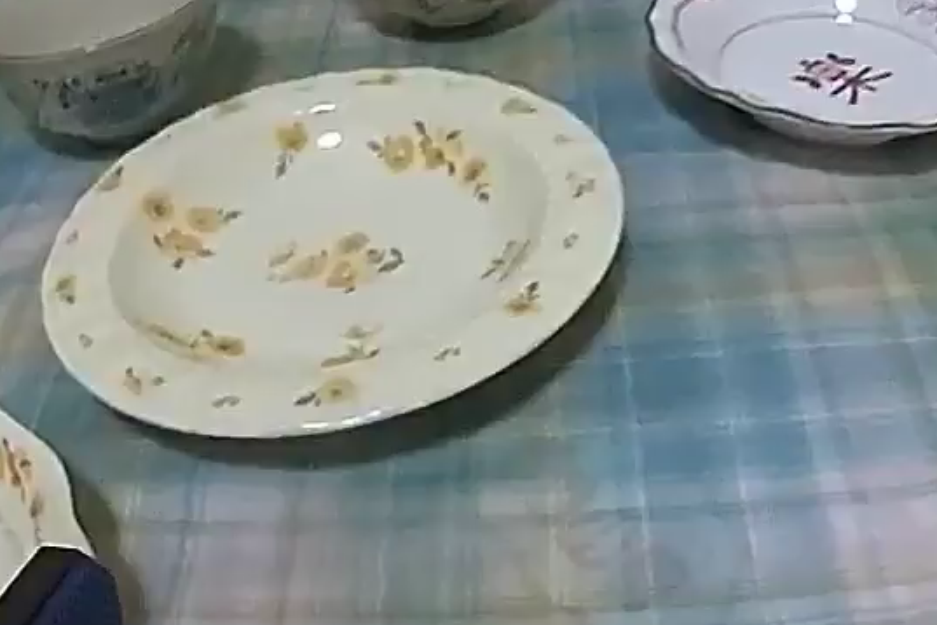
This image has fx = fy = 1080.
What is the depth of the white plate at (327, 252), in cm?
36.8
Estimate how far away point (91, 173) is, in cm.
46.0
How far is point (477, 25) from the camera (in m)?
0.549
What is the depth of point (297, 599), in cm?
27.7
